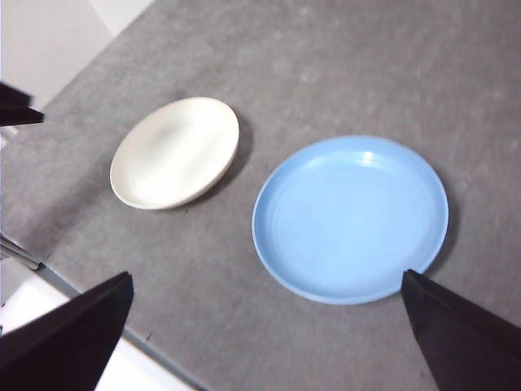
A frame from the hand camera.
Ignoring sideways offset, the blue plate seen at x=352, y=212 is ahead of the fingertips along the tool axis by 26 centimeters.
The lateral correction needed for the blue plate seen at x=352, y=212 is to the right.
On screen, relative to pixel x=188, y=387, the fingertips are higher.
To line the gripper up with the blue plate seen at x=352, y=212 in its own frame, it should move 9 centimeters to the right and 9 centimeters down.
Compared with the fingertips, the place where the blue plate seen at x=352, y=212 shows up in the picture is higher.
